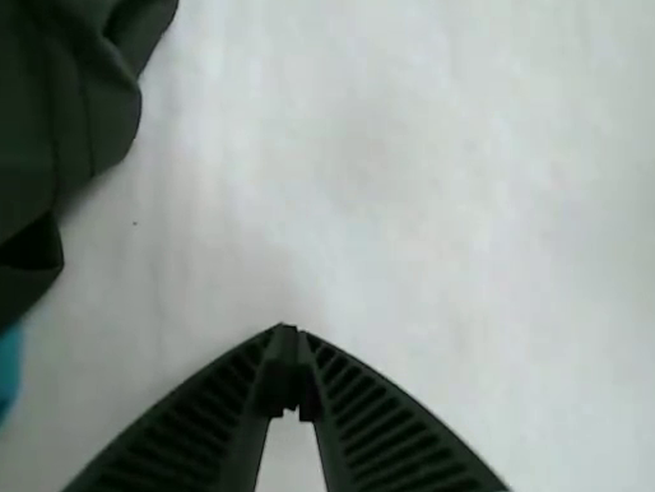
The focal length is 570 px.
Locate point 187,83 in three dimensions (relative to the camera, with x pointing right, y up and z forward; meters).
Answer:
(-0.030, 0.035, 0.126)

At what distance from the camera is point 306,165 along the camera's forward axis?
4.93 inches

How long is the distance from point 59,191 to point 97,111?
17 mm

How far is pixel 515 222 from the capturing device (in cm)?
12.1

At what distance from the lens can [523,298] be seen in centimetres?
12.3

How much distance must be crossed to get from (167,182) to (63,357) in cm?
5.0

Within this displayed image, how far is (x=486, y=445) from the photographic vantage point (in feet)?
0.418

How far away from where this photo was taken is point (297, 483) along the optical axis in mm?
133

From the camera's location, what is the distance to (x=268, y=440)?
0.133m

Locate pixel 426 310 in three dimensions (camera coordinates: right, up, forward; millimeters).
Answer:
(22, -14, 126)

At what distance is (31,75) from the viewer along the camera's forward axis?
0.343ft

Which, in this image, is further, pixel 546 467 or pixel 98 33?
pixel 546 467

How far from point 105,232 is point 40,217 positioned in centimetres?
1.7

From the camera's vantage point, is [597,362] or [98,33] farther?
[597,362]

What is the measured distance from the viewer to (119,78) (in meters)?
0.110

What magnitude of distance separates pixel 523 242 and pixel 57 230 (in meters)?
0.100

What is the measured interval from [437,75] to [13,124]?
8.2 centimetres

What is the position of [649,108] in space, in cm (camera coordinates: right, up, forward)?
(6.4, 2.7, 11.6)

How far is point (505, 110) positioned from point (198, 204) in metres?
0.069

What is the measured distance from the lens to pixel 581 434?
124 mm

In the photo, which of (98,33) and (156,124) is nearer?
(98,33)
